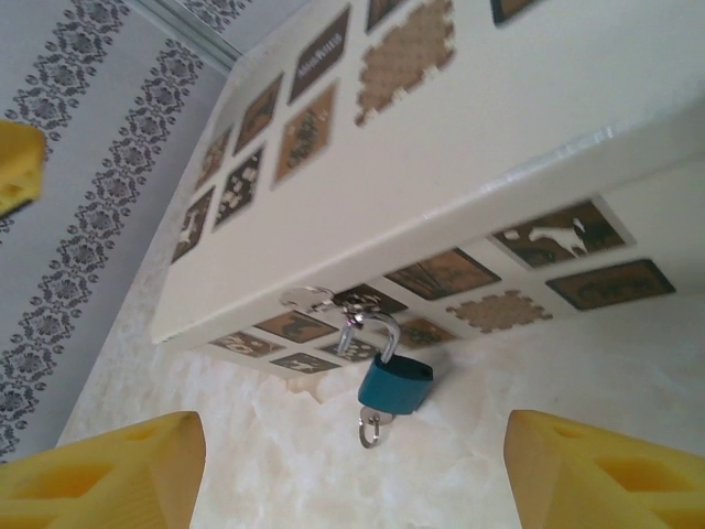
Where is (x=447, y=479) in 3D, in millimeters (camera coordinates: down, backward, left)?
(79, -161, -36)

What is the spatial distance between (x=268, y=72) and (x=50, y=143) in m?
0.581

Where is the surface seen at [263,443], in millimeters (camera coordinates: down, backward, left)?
(103, -254, 52)

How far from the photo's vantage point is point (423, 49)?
0.128 m

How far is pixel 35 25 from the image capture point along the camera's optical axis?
63.1 centimetres

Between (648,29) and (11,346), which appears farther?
(11,346)

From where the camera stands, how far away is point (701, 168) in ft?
0.277

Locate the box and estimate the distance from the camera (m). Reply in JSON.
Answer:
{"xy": [518, 132], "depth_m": 0.091}

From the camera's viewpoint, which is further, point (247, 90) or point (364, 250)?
point (247, 90)

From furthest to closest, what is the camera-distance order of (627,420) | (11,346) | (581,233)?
(11,346) → (627,420) → (581,233)

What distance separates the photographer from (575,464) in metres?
0.068

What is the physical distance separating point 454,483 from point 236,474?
0.157 metres

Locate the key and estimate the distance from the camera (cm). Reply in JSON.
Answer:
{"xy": [371, 425], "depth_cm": 20.0}

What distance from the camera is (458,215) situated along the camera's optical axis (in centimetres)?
10.3

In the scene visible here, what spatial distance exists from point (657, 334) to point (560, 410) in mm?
38

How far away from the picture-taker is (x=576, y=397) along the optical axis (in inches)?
5.51

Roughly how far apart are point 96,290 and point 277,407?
0.571 meters

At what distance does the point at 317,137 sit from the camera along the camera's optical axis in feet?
0.528

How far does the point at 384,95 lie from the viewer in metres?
0.135
